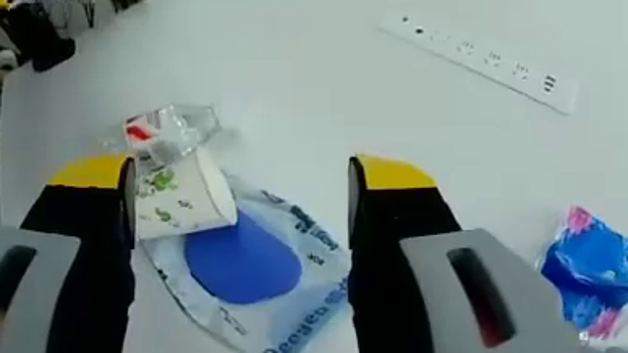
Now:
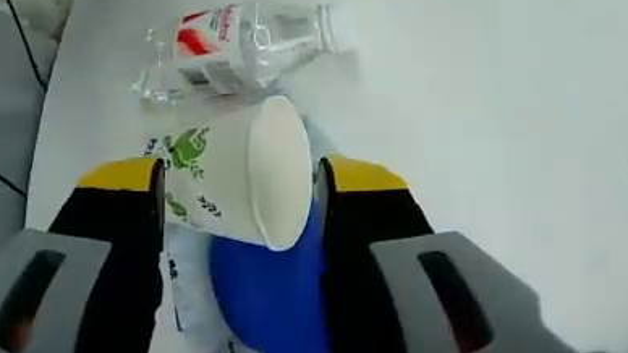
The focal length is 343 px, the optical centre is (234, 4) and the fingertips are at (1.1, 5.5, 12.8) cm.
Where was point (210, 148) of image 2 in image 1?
[178, 175]
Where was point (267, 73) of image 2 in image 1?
[188, 146]
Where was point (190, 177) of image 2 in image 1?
[169, 192]
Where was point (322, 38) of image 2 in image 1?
[216, 122]
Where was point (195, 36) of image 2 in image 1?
[139, 129]
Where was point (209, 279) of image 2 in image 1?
[189, 272]
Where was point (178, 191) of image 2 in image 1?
[163, 204]
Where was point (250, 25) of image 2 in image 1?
[173, 118]
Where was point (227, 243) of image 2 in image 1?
[198, 238]
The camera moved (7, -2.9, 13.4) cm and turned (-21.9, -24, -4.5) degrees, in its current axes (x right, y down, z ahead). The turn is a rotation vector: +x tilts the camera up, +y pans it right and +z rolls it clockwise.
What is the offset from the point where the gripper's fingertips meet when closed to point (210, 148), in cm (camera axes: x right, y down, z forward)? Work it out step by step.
Match in image 1: (178, 175)
Lens distortion: too large to triangulate
Depth: about 13.8 cm
Right of the camera: about -1.0 cm
Down from the camera: about 6.2 cm
Offset = (right, down, depth) - fingertips = (-1.0, 6.2, 13.8) - (1.1, 5.5, 12.8) = (-2.1, 0.7, 1.0) cm
Between the fingers? maybe
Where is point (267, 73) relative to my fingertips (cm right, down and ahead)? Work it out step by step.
Match in image 1: (188, 146)
Lens distortion: too large to triangulate
Depth: about 20.8 cm
Right of the camera: about 2.1 cm
Down from the camera: about 4.3 cm
Offset = (right, down, depth) - fingertips = (2.1, 4.3, 20.8) - (1.1, 5.5, 12.8) = (1.0, -1.2, 8.0) cm
Between the fingers? no
